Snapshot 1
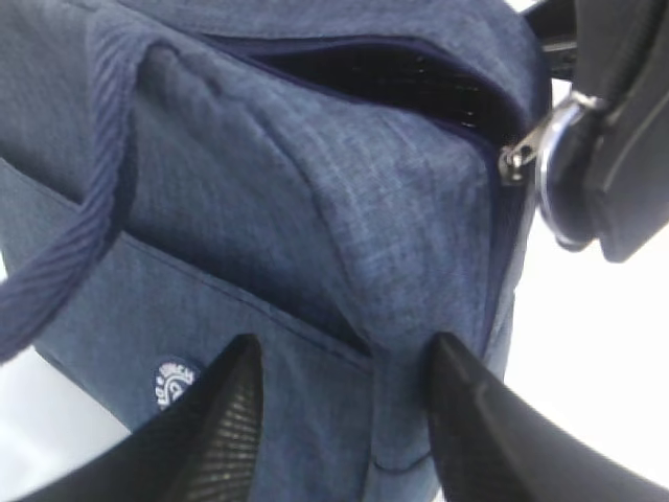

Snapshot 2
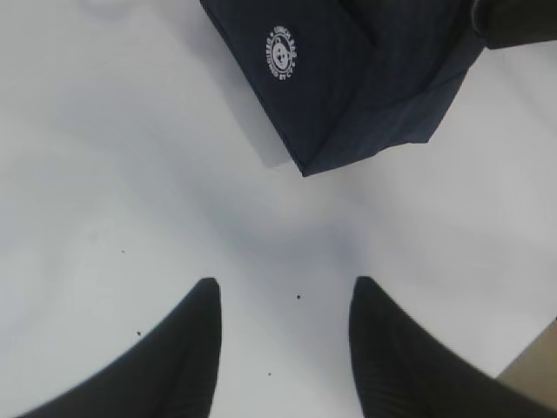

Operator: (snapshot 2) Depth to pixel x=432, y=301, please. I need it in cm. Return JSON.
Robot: {"estimate_cm": 33.8}
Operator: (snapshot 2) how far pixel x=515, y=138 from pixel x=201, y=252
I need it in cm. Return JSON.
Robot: {"estimate_cm": 30.0}
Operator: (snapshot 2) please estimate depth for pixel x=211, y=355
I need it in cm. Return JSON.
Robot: {"estimate_cm": 10.3}
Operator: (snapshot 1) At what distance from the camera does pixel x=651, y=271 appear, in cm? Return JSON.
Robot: {"estimate_cm": 33.8}
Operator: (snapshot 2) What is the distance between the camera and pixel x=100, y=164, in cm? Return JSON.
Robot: {"estimate_cm": 33.9}
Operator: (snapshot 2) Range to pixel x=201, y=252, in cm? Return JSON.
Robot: {"estimate_cm": 32.7}
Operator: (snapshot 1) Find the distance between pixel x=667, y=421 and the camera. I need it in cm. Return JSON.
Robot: {"estimate_cm": 26.6}
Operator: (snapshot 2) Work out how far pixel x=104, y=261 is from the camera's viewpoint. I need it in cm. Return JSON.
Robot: {"estimate_cm": 31.6}
